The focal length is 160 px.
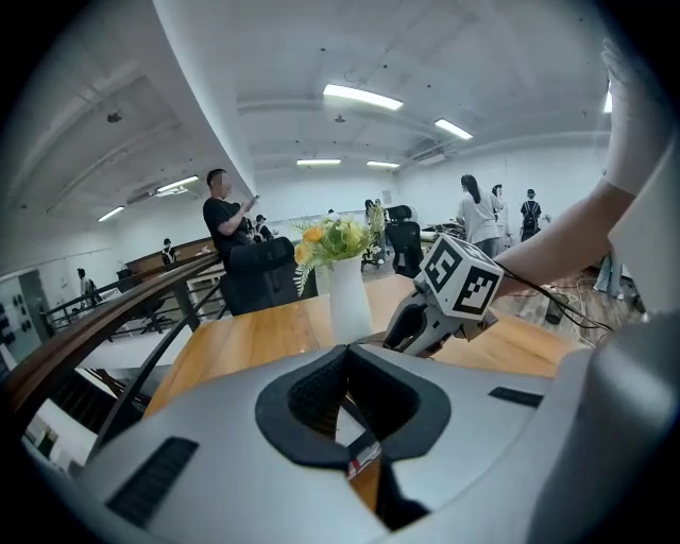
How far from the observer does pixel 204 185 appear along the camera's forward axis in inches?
140.41

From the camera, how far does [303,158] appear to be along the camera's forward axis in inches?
162.10

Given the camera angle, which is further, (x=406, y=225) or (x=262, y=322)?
(x=406, y=225)

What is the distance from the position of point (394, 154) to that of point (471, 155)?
8.373 feet

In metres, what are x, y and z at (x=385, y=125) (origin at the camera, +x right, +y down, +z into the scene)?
(1.076, -3.704, 3.227)

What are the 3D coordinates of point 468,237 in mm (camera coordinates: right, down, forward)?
(1619, -425, 1759)

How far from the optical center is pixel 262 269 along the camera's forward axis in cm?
86.4

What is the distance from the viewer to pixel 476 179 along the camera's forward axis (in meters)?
3.55

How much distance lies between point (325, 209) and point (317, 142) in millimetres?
2181

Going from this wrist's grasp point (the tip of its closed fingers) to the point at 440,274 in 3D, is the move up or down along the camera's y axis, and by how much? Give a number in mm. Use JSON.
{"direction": "up", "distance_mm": 48}

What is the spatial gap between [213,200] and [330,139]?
4.03 meters

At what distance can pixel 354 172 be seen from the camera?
5.30 meters

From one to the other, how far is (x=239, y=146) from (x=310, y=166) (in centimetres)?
300.8

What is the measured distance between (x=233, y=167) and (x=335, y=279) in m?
2.63

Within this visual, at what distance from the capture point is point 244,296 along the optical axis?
78.5cm

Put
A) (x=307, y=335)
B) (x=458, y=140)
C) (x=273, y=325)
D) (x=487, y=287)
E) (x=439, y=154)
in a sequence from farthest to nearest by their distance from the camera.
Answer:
(x=439, y=154) > (x=458, y=140) > (x=273, y=325) > (x=307, y=335) > (x=487, y=287)

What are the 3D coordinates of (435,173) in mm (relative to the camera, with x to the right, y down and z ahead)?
(3179, -3344, 4629)

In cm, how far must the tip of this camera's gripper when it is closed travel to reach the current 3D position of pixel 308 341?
36.6

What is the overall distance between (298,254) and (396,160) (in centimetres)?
650.9

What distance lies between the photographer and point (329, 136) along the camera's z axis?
353.6cm

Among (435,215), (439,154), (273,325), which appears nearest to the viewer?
(273,325)

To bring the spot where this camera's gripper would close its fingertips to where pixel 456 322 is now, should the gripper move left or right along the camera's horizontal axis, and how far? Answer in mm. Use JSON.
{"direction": "right", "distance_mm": 133}

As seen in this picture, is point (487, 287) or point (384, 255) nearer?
point (487, 287)

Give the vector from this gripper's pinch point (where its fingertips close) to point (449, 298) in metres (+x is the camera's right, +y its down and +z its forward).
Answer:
(0.105, -0.024, 0.041)

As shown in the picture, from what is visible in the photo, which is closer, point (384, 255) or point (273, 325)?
point (273, 325)

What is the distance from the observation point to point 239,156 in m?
2.15

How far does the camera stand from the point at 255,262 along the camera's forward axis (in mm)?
842
